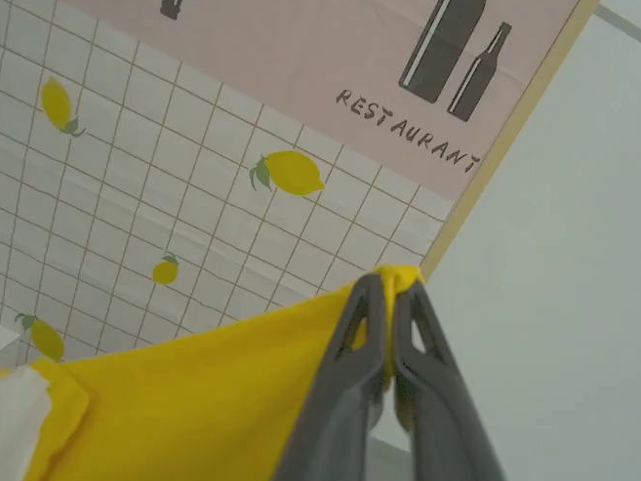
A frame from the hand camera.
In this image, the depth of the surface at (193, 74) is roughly 54.3 cm.
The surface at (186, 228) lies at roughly 61.5 cm from the camera.
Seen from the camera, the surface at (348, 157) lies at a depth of 54.5 cm.
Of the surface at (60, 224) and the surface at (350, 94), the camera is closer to the surface at (350, 94).
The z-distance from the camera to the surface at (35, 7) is 54.7 cm.
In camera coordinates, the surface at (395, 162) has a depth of 53.7 cm.
